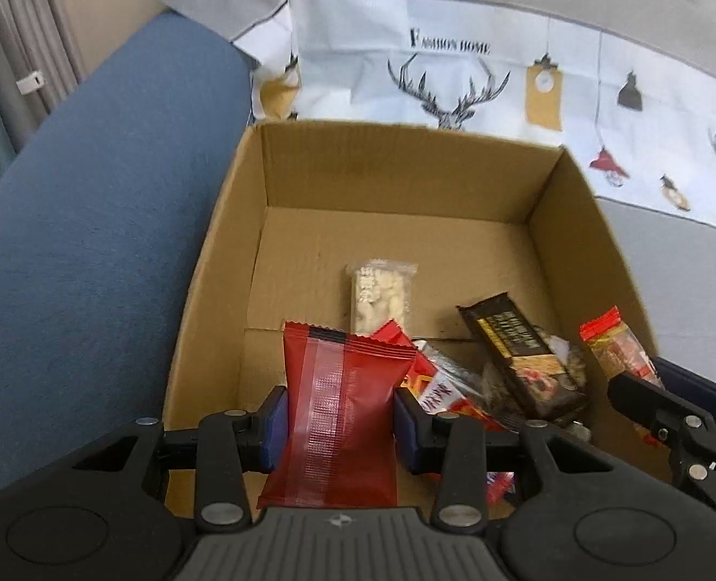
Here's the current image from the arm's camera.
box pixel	(224, 272)
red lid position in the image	Can't see any red lid.
